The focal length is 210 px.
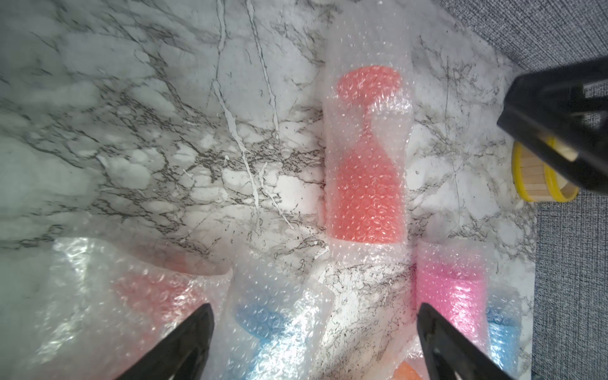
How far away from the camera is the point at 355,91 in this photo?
21.8 cm

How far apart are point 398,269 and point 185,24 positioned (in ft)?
1.258

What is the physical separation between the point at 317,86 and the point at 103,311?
27.1 cm

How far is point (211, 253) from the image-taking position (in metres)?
0.213

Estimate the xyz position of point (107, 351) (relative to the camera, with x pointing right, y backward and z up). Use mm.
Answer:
(-122, -127, -88)

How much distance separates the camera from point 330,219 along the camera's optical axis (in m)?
0.227

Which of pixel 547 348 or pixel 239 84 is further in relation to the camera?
pixel 547 348

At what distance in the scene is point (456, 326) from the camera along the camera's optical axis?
0.891ft

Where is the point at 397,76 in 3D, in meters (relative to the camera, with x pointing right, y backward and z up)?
(0.089, -0.220, 0.114)

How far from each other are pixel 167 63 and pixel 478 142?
51.1 cm

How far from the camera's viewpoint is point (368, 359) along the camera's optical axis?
0.299m

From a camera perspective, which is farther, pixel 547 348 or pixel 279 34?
pixel 547 348

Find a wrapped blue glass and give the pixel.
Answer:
[266, 326]

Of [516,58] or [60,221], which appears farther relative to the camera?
[516,58]

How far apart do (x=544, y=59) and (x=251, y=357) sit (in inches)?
30.88

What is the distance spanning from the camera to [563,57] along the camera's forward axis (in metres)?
0.482

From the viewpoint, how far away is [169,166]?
197 mm

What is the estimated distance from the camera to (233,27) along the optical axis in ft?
0.728
